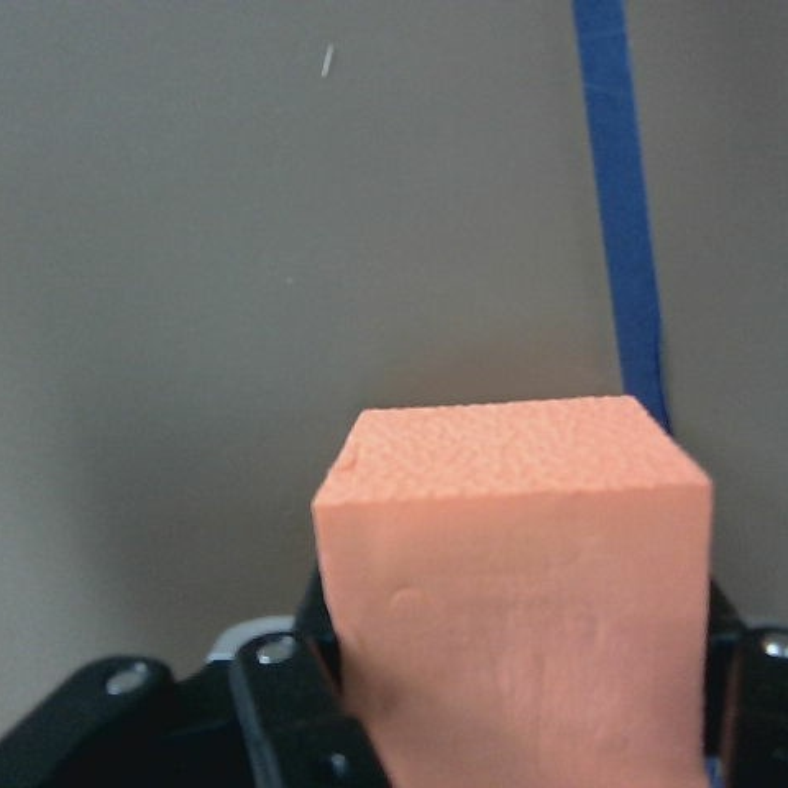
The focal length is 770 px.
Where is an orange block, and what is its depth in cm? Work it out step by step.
Location: (514, 549)
Edge pixels: (325, 592), (706, 592)
Apparent size = 706 - 325 = 381 px
Actual size ≈ 5.7 cm
Depth = focal length · actual size / apparent size = 770 · 5.7 / 381 = 11.5 cm
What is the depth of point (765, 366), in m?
0.167
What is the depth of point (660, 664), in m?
0.107
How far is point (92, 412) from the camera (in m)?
0.175
